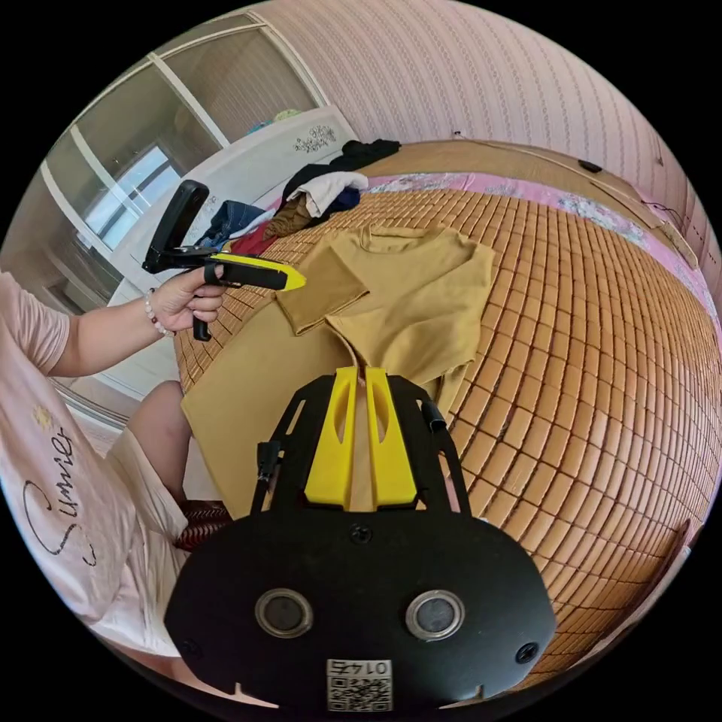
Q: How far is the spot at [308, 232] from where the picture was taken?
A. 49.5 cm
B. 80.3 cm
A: A. 49.5 cm
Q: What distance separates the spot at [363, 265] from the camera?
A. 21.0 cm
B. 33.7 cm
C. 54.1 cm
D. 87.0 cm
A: B. 33.7 cm
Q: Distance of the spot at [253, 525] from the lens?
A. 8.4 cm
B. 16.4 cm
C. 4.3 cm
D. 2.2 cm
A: C. 4.3 cm
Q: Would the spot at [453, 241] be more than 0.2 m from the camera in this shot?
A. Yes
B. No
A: A. Yes
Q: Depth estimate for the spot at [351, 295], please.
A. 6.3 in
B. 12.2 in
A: B. 12.2 in
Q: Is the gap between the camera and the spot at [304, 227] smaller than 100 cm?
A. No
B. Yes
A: B. Yes
